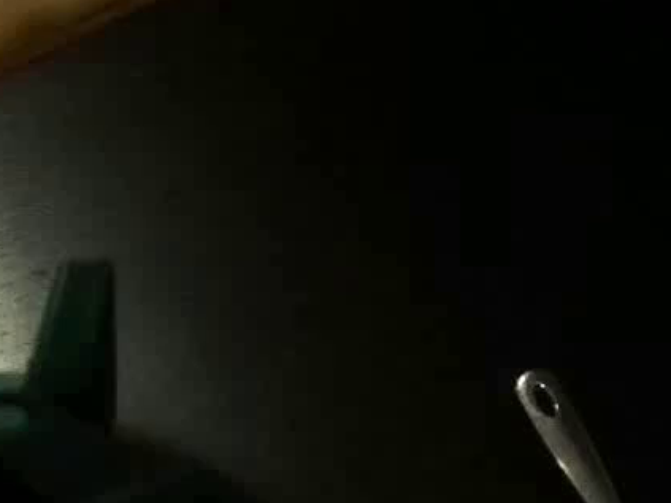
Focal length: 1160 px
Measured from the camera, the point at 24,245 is fifty-five centimetres away.
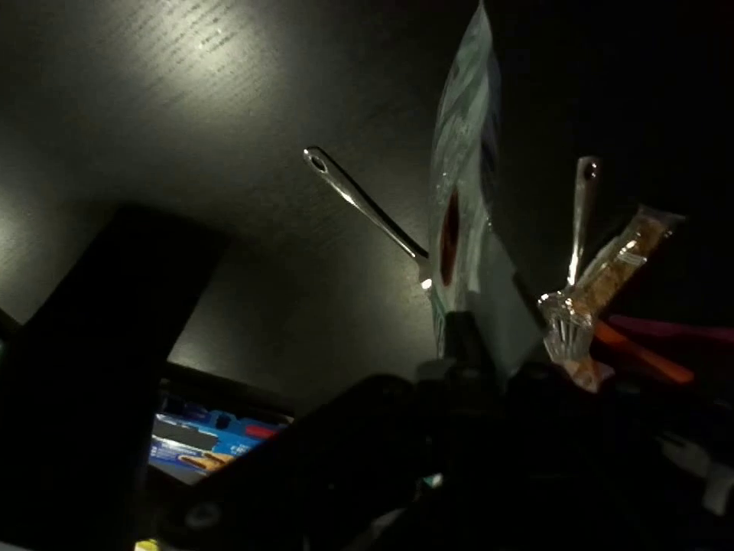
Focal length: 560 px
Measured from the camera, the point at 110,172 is fifty-two centimetres away.
